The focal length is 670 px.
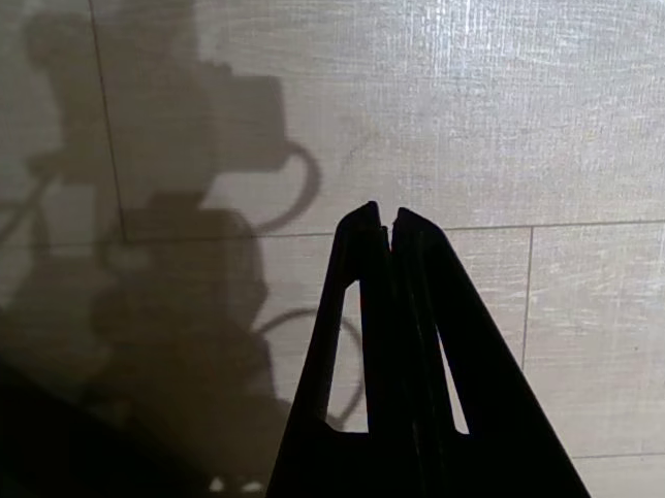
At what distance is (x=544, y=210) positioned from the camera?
0.471 meters

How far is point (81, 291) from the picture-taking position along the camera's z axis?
1.600 feet

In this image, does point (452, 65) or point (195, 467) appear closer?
point (452, 65)

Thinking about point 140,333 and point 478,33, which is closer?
point 478,33

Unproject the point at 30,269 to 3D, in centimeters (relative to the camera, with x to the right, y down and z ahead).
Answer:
(-21.8, 1.5, 48.1)

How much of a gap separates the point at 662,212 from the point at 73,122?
0.413 m

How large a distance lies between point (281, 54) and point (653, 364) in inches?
14.39

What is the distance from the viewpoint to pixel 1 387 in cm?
51.4

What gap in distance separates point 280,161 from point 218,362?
16.4 centimetres

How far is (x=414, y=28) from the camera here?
42.8cm

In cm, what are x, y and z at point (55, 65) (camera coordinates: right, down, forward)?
(-18.0, -12.0, 43.3)

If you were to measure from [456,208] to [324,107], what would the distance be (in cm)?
11.6

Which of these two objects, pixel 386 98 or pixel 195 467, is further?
pixel 195 467

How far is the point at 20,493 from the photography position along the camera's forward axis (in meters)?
0.326

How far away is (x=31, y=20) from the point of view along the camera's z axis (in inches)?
16.67

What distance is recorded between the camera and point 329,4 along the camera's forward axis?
422 mm

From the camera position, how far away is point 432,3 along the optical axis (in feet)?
1.387

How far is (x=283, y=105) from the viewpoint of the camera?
44.3 cm

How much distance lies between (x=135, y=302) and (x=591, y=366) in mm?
350

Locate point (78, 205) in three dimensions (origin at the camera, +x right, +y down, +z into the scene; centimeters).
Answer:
(-17.7, -3.1, 46.6)

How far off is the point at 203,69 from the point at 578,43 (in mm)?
245
